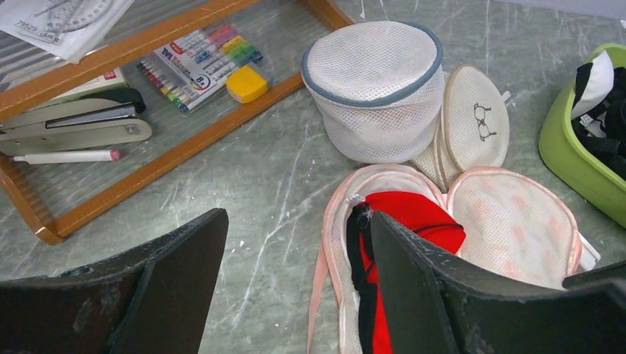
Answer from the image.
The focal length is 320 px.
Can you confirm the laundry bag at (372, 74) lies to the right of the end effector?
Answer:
Yes.
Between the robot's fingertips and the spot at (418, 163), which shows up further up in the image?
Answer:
The spot at (418, 163).
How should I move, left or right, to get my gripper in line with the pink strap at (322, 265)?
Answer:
right
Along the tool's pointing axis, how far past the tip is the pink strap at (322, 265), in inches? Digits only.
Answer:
3.3
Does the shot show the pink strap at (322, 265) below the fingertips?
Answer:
Yes.
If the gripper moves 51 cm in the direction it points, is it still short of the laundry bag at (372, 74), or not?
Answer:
No.
